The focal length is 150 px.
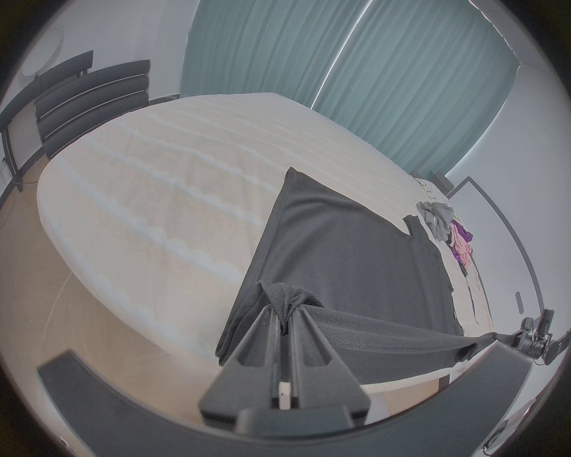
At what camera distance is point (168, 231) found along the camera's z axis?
148 mm

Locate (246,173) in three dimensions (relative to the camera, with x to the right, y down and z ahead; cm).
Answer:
(-6.7, -9.5, 25.4)

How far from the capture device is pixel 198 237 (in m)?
0.16

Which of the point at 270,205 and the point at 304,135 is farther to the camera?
the point at 304,135

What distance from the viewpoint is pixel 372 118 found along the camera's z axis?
3.876 feet

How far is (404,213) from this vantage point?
45.9 centimetres

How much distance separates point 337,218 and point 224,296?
0.697 feet

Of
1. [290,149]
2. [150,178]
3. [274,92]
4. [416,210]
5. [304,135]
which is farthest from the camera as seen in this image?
[274,92]

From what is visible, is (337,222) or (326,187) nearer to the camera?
(337,222)

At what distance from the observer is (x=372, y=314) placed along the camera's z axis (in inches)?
6.83

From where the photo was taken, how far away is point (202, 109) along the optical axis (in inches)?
14.32

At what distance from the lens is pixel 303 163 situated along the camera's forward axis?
0.35 metres

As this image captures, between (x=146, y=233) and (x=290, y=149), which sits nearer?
(x=146, y=233)

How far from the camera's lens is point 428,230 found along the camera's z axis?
0.49 metres

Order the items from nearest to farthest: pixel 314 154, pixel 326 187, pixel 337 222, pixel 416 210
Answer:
pixel 337 222, pixel 326 187, pixel 314 154, pixel 416 210

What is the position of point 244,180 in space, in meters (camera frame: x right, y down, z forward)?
(-0.067, -0.079, 0.241)

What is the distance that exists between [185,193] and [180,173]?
4.6 centimetres

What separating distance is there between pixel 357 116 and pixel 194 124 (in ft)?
5.09

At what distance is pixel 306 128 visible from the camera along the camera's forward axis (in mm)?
573

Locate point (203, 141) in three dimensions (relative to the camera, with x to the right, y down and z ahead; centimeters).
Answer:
(-16.4, -17.6, 26.3)

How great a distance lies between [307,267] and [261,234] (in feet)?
0.23

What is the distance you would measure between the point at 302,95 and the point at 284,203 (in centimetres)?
160.4

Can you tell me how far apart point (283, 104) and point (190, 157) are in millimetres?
839
